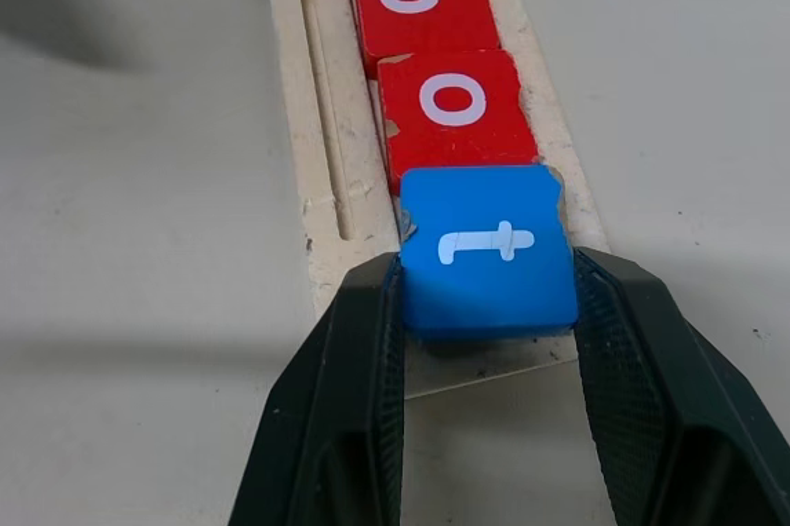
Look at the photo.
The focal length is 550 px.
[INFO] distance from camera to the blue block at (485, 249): 9 cm.
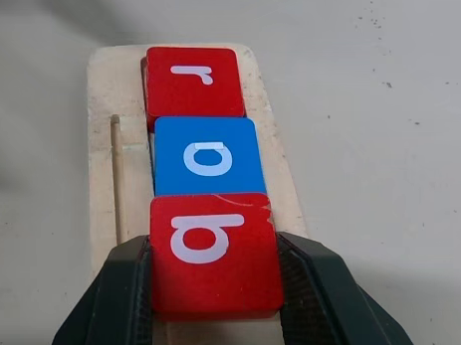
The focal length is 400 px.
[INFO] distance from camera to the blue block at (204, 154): 11 cm.
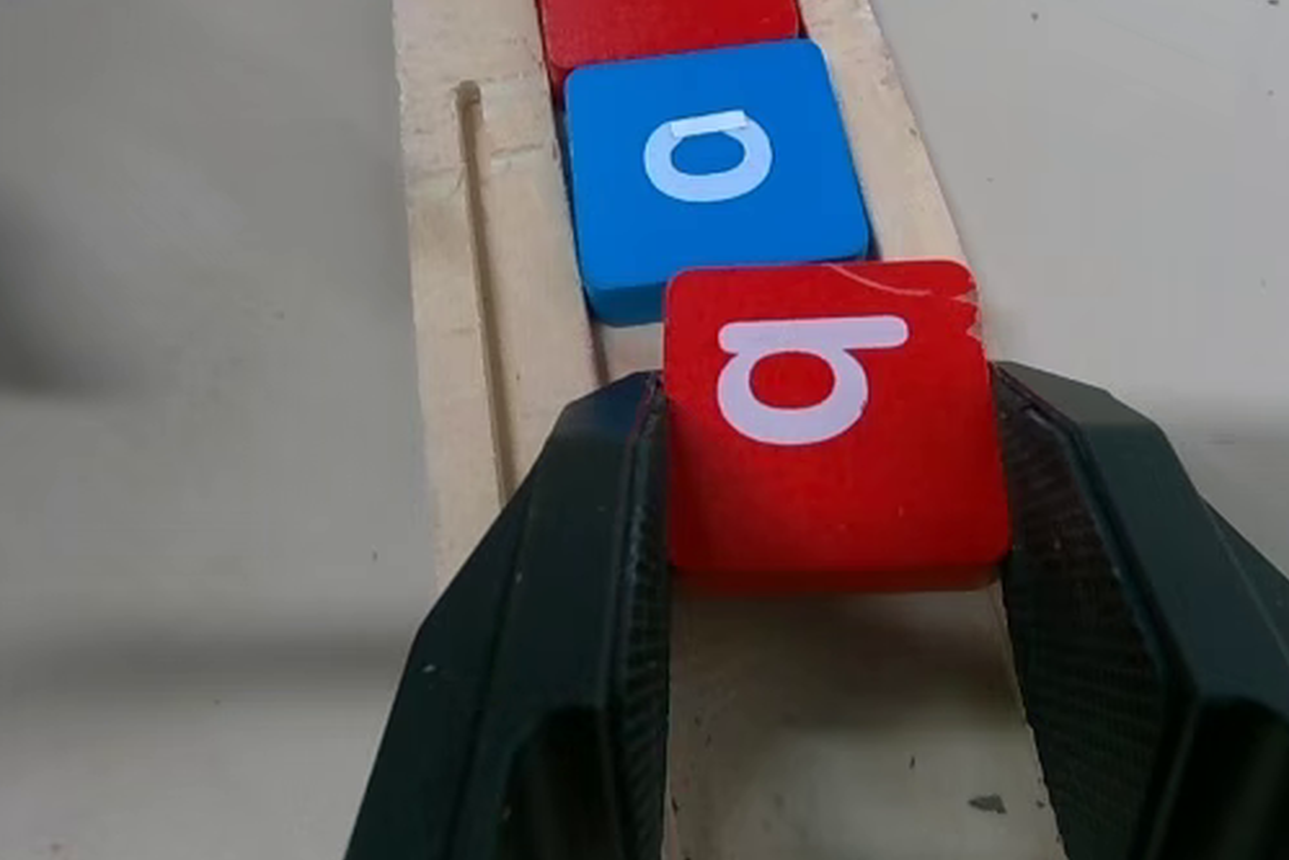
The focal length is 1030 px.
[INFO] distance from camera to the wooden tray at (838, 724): 9 cm.
